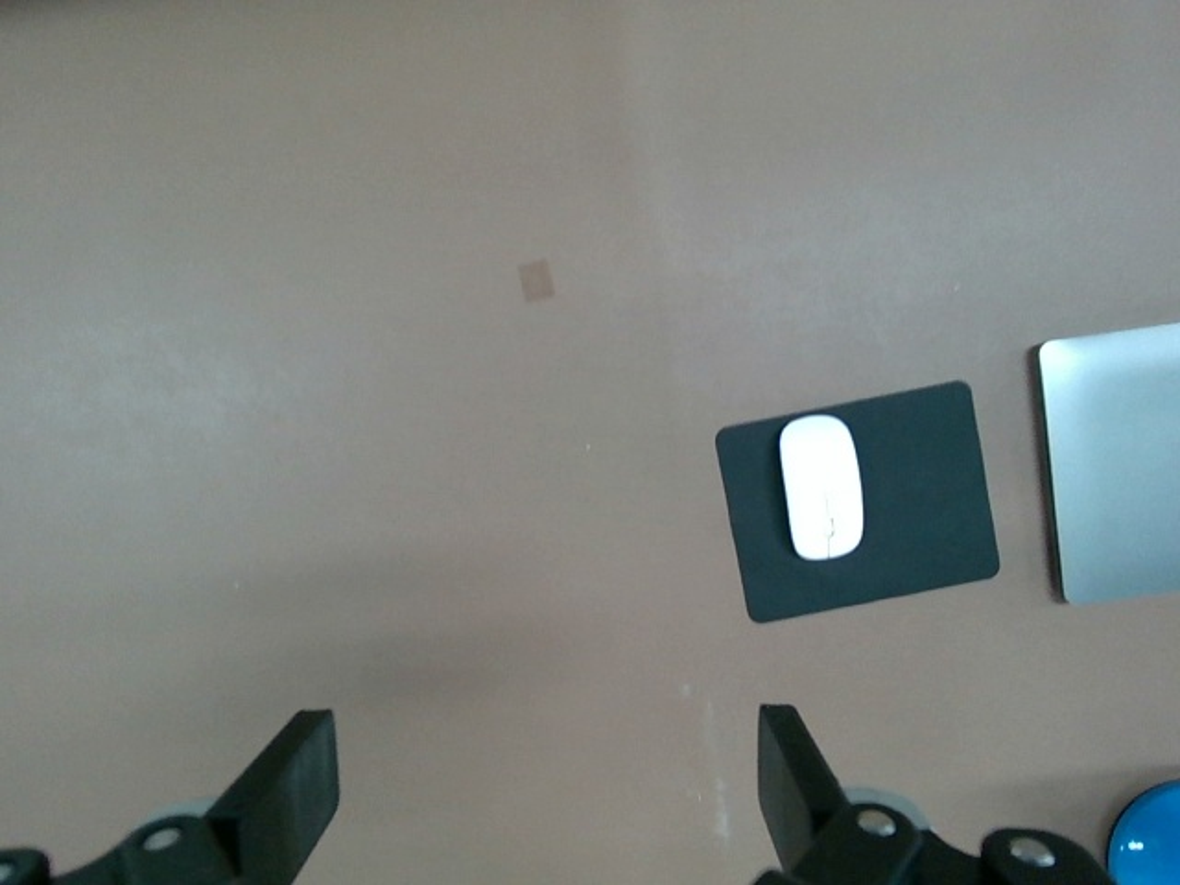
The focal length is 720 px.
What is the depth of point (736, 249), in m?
0.557
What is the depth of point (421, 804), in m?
0.592
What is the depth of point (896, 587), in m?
0.576
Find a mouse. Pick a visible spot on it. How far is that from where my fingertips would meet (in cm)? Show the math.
Where the fingertips would meet: at (550, 720), depth ≈ 16.4 cm
Mouse: at (817, 450), depth ≈ 56.0 cm
Ahead = object depth - fingertip depth = 56.0 - 16.4 = 39.6 cm
Right of the fingertips ≈ 18.4 cm
Down from the fingertips ≈ -6.2 cm
Distance = sqrt(ahead^2 + right^2 + down^2) = sqrt(39.6^2 + 18.4^2 + (-6.2)^2) = 44.1 cm
